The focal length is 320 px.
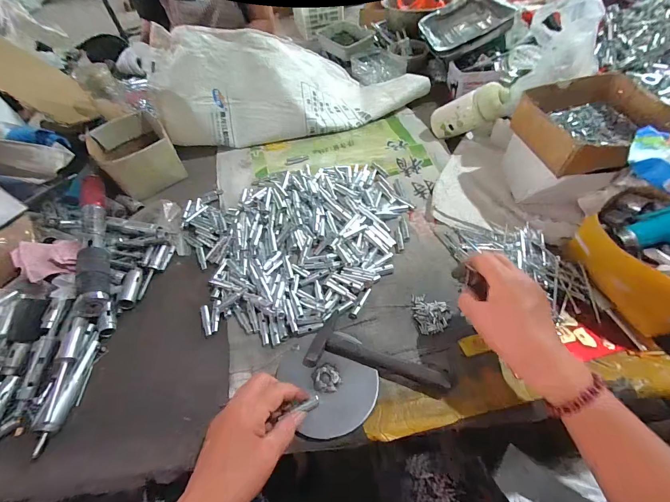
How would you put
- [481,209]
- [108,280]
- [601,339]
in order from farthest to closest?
[481,209] → [108,280] → [601,339]

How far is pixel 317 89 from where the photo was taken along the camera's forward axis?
2.526 ft

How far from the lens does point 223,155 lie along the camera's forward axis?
2.418 feet

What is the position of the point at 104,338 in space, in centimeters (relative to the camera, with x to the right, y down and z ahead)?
(-33.8, 12.9, 46.9)

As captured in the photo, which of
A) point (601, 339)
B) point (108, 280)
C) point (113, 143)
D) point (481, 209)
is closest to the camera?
point (601, 339)

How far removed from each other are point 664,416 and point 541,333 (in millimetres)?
818

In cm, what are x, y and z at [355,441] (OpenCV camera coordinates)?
(2.4, 21.8, 36.6)

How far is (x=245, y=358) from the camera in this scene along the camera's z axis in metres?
0.436

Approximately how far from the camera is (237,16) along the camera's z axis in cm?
117.9

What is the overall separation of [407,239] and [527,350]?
10.54 inches

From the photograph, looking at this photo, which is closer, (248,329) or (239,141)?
(248,329)

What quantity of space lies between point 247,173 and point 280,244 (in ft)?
0.754

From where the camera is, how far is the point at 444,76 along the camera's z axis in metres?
0.877

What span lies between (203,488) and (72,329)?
1.021ft

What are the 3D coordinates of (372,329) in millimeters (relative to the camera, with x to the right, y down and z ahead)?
(52, 109, 442)

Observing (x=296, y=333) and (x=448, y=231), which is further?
(x=448, y=231)

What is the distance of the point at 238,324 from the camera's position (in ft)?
1.529

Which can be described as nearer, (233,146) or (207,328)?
(207,328)

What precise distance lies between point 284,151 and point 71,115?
0.436 m

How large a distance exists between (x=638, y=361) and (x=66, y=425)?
0.704 metres

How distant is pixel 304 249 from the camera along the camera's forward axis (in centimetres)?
52.8

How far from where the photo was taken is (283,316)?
451mm

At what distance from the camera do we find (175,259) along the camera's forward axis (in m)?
0.552
